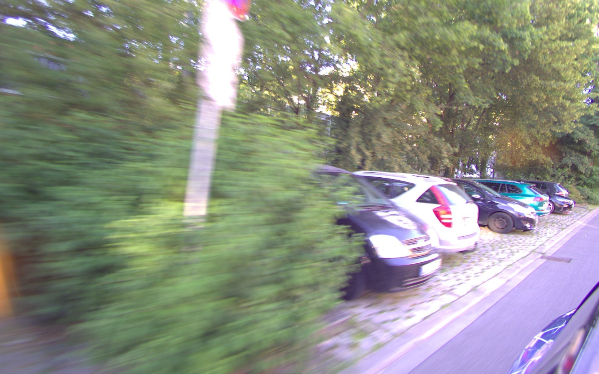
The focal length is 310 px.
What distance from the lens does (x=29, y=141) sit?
3211 millimetres

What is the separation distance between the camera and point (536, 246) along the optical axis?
24.4ft

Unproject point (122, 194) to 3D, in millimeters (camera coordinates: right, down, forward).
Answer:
(-1602, 102, 2873)

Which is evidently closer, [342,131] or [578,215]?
[342,131]

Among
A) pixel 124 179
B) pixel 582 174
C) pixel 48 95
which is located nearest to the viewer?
pixel 124 179

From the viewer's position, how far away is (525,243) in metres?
7.63

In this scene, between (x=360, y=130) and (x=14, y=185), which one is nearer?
(x=14, y=185)

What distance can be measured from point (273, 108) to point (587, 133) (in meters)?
24.3

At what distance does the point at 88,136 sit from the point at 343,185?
303 centimetres

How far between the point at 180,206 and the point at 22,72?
233cm

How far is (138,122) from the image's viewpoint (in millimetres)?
4506

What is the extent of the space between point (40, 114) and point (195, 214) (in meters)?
2.59

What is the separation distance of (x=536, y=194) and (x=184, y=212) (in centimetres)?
1202

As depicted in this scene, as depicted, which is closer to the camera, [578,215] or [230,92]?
[230,92]

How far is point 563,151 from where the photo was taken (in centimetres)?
2251

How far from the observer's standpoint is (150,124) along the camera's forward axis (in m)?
4.83

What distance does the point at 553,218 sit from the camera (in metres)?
12.1

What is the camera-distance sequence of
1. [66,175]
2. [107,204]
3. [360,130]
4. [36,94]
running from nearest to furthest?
1. [107,204]
2. [66,175]
3. [36,94]
4. [360,130]

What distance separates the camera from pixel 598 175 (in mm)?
20914

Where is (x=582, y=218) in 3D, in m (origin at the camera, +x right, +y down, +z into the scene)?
(12.02, 1.41, 12.96)

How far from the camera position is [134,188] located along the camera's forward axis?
2.89 m

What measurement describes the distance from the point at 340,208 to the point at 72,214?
8.10 feet

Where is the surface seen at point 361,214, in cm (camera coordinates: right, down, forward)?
(77, 35, 364)
